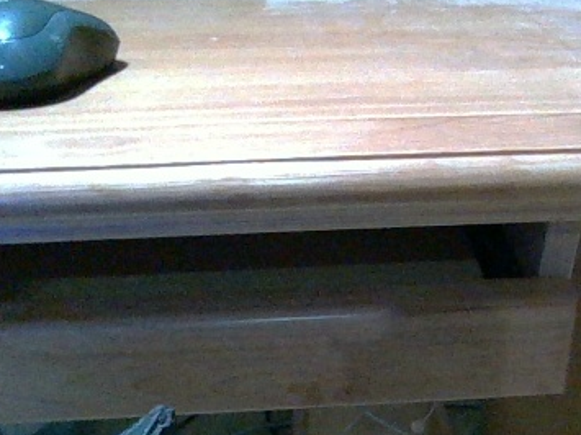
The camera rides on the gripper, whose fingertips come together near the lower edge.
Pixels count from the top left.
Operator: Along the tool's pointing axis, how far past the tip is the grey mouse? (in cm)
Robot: 20.1 cm.
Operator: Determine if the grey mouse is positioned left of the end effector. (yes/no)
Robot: Yes.
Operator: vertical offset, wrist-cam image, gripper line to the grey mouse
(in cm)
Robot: 2.1 cm up.
